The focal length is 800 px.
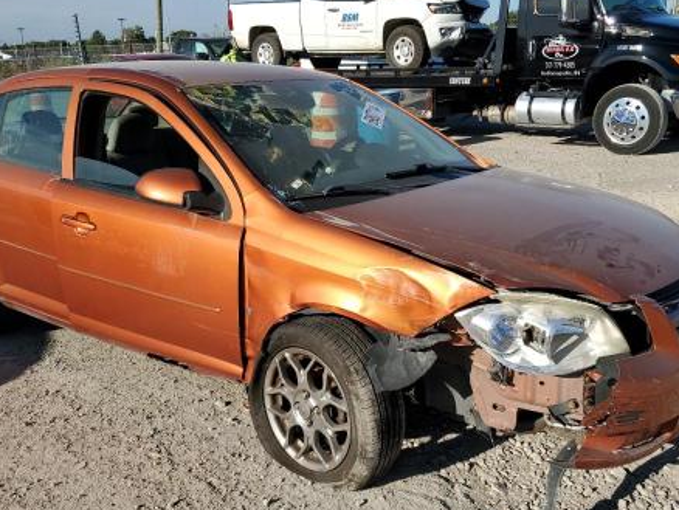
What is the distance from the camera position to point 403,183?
3.80 meters

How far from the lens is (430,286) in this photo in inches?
113

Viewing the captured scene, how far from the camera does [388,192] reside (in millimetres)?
3634

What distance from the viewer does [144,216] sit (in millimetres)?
3691

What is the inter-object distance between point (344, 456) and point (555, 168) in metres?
8.47

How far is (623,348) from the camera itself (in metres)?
2.73

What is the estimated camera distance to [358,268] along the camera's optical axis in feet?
9.88

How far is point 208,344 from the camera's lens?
3.58 m

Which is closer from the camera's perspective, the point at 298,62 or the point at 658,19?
the point at 658,19

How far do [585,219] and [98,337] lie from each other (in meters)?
2.47

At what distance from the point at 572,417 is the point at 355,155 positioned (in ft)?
5.84

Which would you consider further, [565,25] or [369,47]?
[369,47]

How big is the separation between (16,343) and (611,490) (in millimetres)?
3594

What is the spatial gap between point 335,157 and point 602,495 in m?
1.91

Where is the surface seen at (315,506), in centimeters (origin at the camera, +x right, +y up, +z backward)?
(-9, -99, -315)

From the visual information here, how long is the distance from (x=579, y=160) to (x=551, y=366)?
30.7 feet

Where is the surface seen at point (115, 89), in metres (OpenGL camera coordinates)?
(-1.12, 0.83, -4.05)

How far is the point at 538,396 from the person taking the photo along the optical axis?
8.83 feet

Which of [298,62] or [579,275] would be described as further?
[298,62]

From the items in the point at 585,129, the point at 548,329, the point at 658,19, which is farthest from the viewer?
the point at 585,129

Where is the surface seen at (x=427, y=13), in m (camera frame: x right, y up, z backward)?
(1.53, 4.21, -14.13)

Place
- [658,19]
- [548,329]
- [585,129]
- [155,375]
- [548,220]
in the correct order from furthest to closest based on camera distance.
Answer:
[585,129]
[658,19]
[155,375]
[548,220]
[548,329]

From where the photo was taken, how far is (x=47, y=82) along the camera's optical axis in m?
4.46
